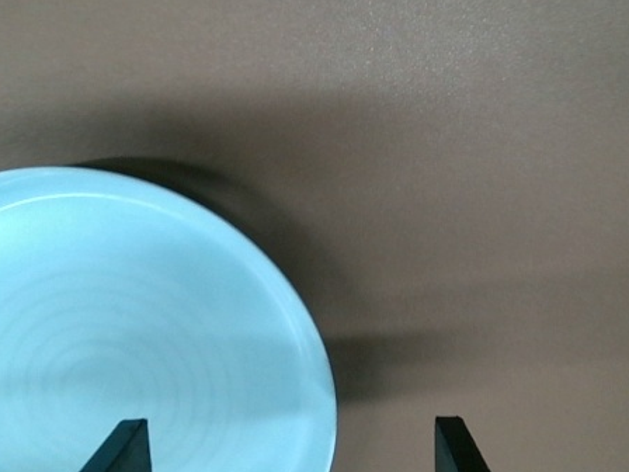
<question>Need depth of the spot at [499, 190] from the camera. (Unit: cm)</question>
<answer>19.5 centimeters, roughly.</answer>
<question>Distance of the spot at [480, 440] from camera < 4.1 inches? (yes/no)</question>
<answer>No</answer>
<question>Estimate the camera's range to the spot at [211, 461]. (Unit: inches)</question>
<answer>About 8.8 inches.</answer>
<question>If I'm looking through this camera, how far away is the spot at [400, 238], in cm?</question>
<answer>20.0 centimeters from the camera.</answer>
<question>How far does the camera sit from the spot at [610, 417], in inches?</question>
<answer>Close to 8.6 inches.</answer>
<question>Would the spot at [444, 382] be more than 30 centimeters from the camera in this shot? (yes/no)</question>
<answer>No</answer>
